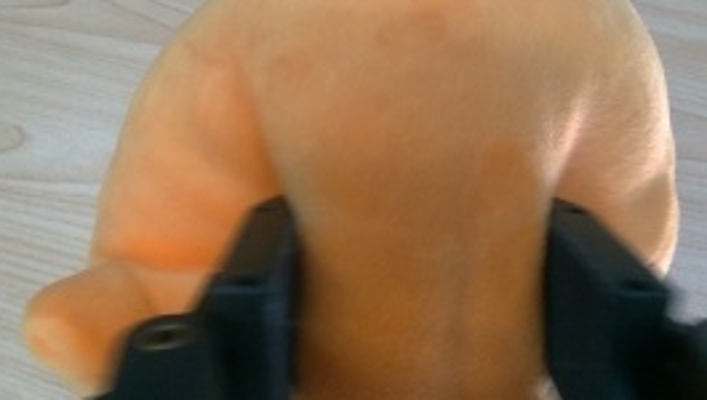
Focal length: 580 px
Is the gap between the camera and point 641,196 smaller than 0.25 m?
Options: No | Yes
Yes
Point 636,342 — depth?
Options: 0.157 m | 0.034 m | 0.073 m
0.073 m
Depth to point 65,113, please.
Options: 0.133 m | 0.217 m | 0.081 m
0.217 m
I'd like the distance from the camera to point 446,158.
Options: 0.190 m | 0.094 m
0.094 m
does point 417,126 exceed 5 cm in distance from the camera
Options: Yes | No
Yes
